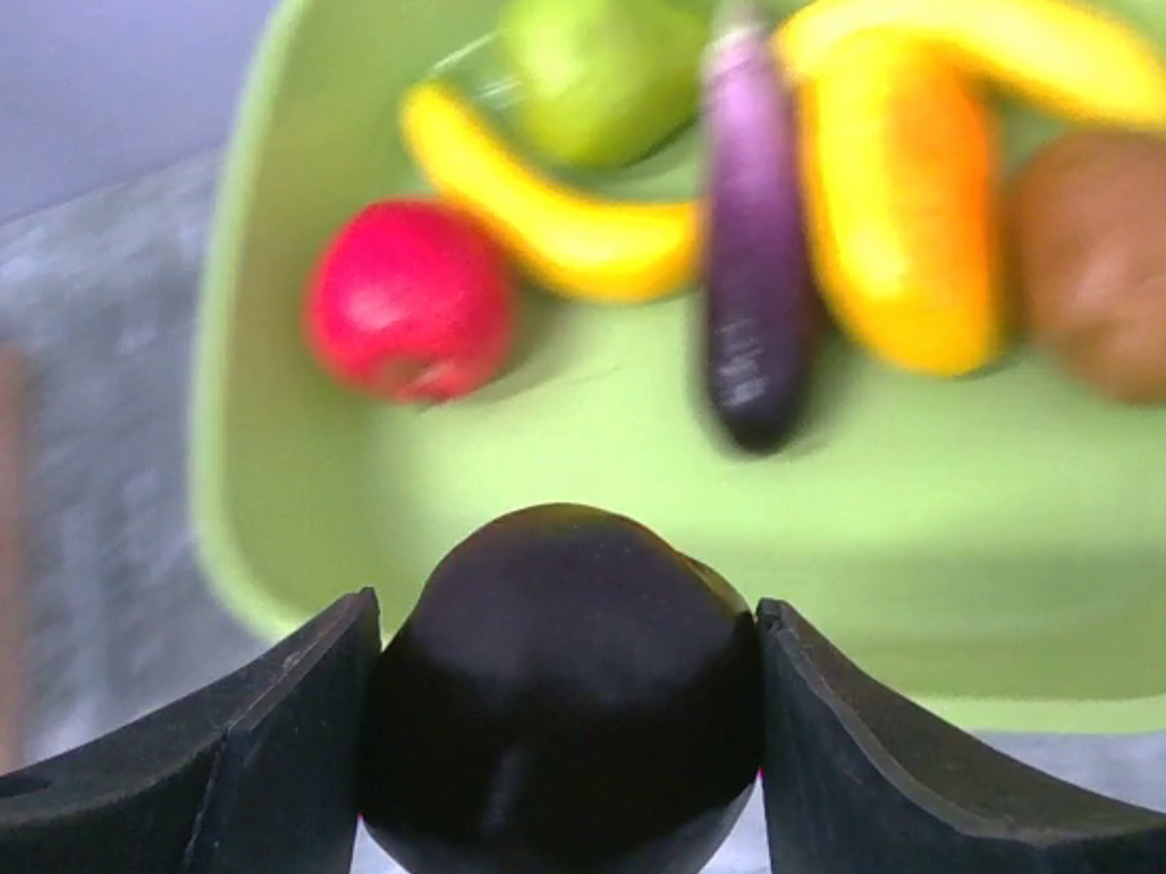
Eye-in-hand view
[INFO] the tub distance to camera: 34.3 cm
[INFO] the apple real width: 7.7 cm
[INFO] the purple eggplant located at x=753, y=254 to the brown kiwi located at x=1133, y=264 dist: 11.2 cm
